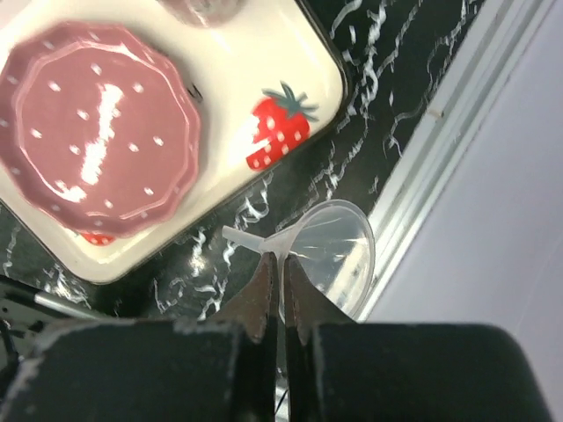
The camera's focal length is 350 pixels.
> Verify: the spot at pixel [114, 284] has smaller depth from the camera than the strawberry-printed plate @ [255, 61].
No.
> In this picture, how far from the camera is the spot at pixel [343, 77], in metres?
It's roughly 0.320m from the lens.
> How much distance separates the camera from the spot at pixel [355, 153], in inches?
Approximately 13.7in.
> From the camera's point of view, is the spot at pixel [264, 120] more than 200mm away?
Yes.
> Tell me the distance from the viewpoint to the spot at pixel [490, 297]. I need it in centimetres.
Around 39.1cm.
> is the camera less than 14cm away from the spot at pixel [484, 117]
No.
